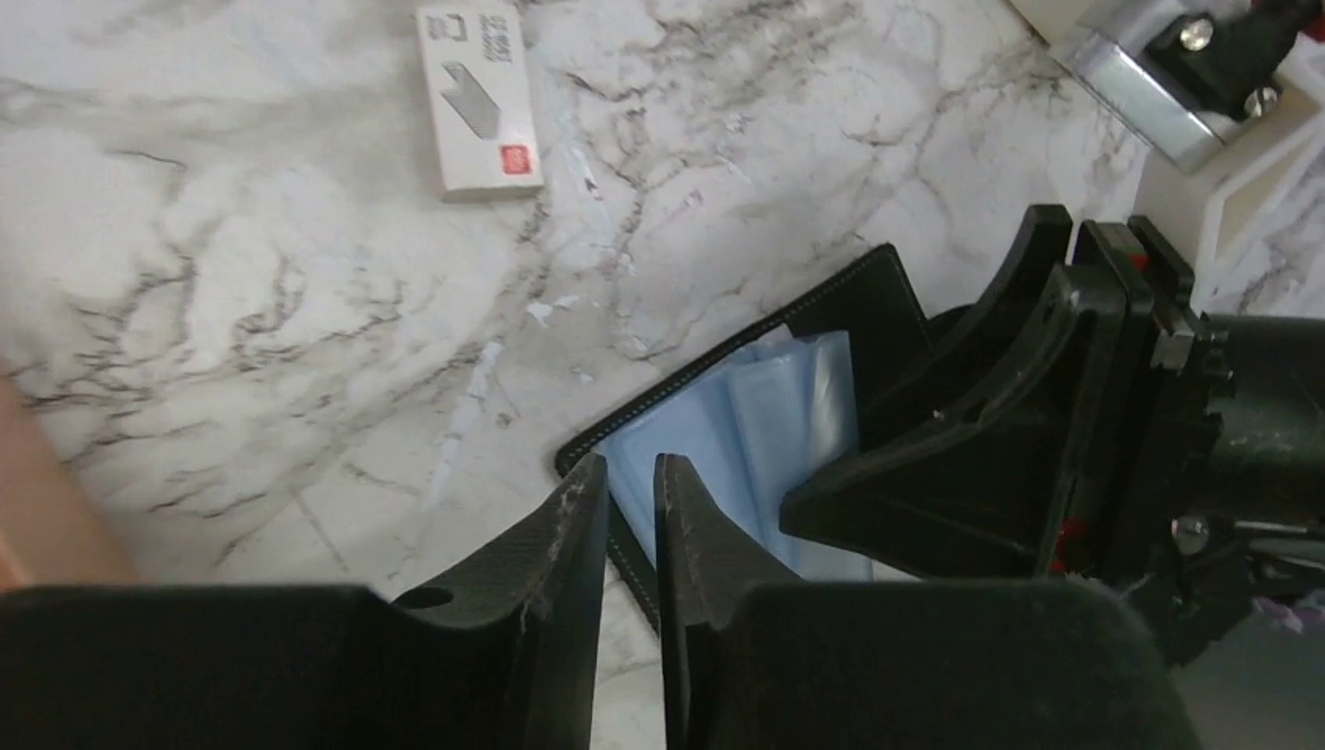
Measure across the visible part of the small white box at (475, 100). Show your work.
Real size ≈ 2.9 cm
Endpoints: (432, 107), (528, 93)
Size in pixels = √((528 − 432)² + (107 − 93)²) = 97 px
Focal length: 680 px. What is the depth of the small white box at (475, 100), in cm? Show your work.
Depth = focal length × real size ÷ size in pixels = 680 × 2.9 ÷ 97 = 20.3 cm
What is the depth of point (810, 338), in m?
0.23
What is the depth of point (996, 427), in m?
0.18
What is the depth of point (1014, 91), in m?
0.30
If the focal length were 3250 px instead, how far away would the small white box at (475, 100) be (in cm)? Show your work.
Depth = focal length × real size ÷ size in pixels = 3250 × 2.9 ÷ 97 = 97.2 cm
